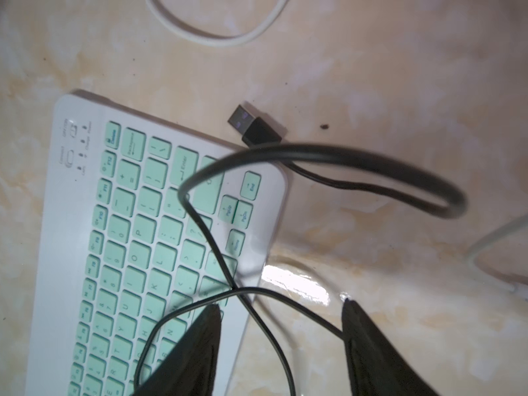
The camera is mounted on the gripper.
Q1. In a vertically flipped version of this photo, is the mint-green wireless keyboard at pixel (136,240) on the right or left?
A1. left

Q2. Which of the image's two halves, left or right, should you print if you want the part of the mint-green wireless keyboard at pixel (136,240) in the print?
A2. left

